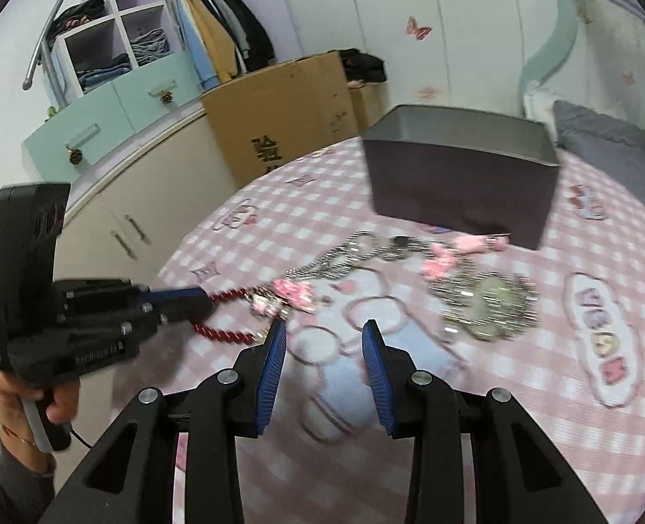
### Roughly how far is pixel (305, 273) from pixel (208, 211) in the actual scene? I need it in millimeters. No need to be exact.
roughly 903mm

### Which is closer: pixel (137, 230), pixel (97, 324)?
pixel (97, 324)

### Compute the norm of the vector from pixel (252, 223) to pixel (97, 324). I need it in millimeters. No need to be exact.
roughly 172mm

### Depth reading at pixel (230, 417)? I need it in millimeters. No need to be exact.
roughly 64mm

